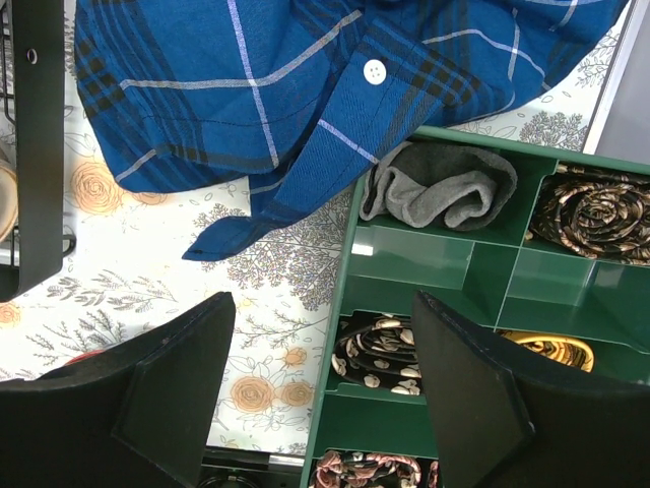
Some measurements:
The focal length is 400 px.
### I'd like the distance from the camera to the grey sock at [447, 194].
A: 9.7 inches B: 5.3 inches
A

### How do the point at [7, 320] and the point at [539, 375] compare, which is closer to the camera?
A: the point at [7, 320] B: the point at [539, 375]
B

### For this image, determine the depth of the point at [566, 36].
A: 90.8 inches B: 10.1 inches C: 21.0 inches D: 43.6 inches
B

### What's the distance between the grey sock at [447, 194] and the point at [566, 36]?
A: 15.6 inches B: 9.0 inches C: 5.2 inches
C

### Am I right that the point at [320, 468] is closer to the camera than the point at [188, 34], or not?
A: Yes B: No
B

